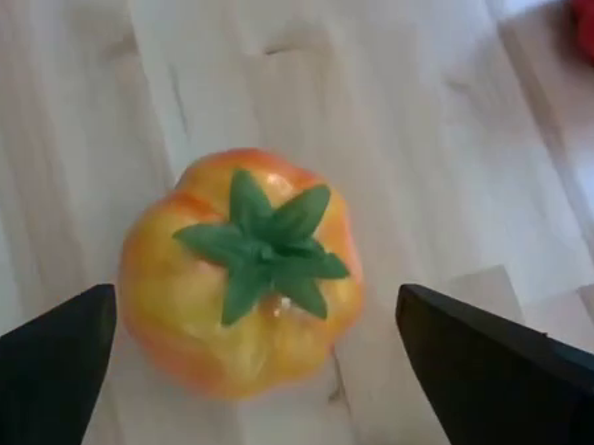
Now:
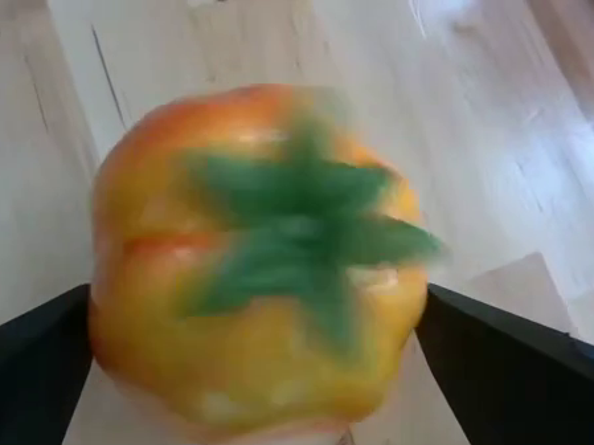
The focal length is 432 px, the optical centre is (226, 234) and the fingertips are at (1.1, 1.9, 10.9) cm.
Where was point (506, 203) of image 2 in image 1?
[480, 225]
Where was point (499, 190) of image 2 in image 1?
[474, 215]
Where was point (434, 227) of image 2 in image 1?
[420, 238]
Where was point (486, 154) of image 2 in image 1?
[465, 186]
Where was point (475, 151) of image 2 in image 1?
[458, 183]
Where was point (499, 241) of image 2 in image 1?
[473, 253]
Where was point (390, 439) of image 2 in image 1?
[372, 392]
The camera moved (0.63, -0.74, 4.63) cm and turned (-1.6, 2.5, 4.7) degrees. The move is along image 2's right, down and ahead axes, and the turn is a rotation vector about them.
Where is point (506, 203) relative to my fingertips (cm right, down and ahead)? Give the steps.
Match in image 1: (480, 225)
Lens distortion: small
Without the rotation = (480, 225) rotated by (1.6, -2.5, -4.7) degrees = (454, 194)
Parallax in x = 454 - 506 = -52 px
Pixels from centre = 454 - 226 = 228 px
Depth = (focal length × move right - pixels from centre × move ahead) / parallax = (432 × 0.63 - 228 × 4.63) / (-52) = (272.16 - 1055.64) / (-52) = -783.48 / (-52) = 15.1 cm
Right of the camera = (x - centre x) × depth / focal length = (506 - 226) × 15.1 / 432 = 9.8 cm
Down from the camera = (y - centre y) × depth / focal length = (203 - 234) × 15.1 / 432 = -1.1 cm
From the fingertips = (right, down, depth) - fingertips = (9.8, -1.1, 15.1) - (1.1, 1.9, 10.9) = (8.7, -3.0, 4.2) cm
Between the fingers? no
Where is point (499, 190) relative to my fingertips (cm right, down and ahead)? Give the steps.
Match in image 1: (474, 215)
Lens distortion: small
Without the rotation = (474, 215) rotated by (1.6, -2.5, -4.7) degrees = (447, 184)
Parallax in x = 447 - 499 = -52 px
Pixels from centre = 447 - 226 = 221 px
Depth = (focal length × move right - pixels from centre × move ahead) / parallax = (432 × 0.63 - 221 × 4.63) / (-52) = (272.16 - 1023.23) / (-52) = -751.07 / (-52) = 14.4 cm
Right of the camera = (x - centre x) × depth / focal length = (499 - 226) × 14.4 / 432 = 9.1 cm
Down from the camera = (y - centre y) × depth / focal length = (190 - 234) × 14.4 / 432 = -1.5 cm
From the fingertips = (right, down, depth) - fingertips = (9.1, -1.5, 14.4) - (1.1, 1.9, 10.9) = (8.0, -3.4, 3.5) cm
Between the fingers? no
